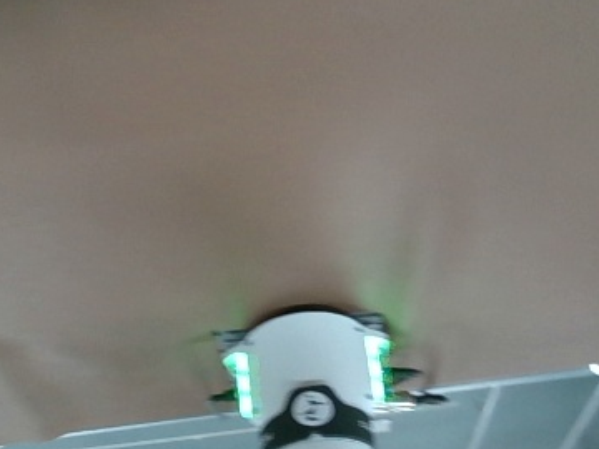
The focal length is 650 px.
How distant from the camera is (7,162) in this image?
1.662ft

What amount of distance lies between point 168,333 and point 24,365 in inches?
7.01

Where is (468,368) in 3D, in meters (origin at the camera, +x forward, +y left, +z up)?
(0.840, -0.222, -0.190)

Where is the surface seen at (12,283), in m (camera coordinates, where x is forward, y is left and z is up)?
(0.613, 0.278, -0.057)

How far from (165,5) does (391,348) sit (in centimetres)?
50.0

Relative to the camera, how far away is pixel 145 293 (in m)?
0.647

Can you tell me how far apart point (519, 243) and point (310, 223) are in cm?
22.2

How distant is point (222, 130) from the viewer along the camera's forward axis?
509 mm

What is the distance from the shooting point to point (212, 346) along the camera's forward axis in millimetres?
735

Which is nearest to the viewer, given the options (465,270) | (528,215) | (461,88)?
(461,88)

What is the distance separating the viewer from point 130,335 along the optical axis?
27.58 inches

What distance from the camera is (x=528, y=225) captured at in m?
0.635

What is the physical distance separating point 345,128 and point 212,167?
0.113 m

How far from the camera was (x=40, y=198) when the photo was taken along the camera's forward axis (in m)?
0.538

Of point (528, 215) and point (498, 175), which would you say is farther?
point (528, 215)

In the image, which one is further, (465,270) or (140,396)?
(140,396)

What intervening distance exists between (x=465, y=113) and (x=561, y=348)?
444mm

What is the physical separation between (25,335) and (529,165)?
1.759 ft

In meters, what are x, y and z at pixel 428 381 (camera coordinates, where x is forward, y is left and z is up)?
(0.855, -0.173, -0.212)

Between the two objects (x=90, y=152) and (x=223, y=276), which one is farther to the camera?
(x=223, y=276)

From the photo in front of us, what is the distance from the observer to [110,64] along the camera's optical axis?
1.494 ft

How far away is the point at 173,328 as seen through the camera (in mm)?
698

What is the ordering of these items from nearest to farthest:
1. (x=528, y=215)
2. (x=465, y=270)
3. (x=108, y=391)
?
(x=528, y=215), (x=465, y=270), (x=108, y=391)
